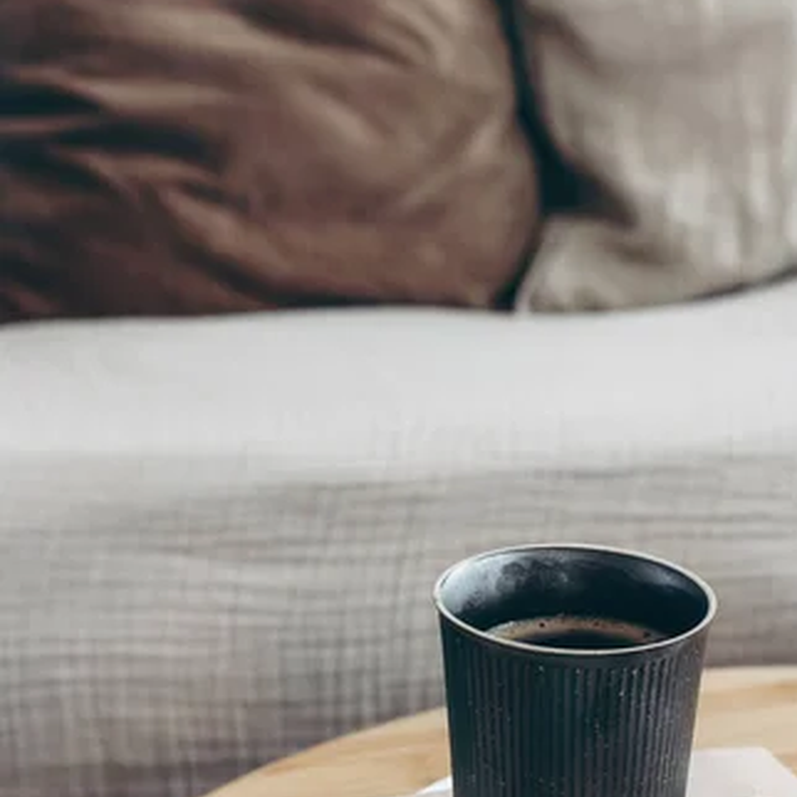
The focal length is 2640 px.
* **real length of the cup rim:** 83 mm
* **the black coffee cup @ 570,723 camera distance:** 736 mm
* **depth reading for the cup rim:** 744 mm
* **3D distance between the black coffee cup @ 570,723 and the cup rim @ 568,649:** 22 mm
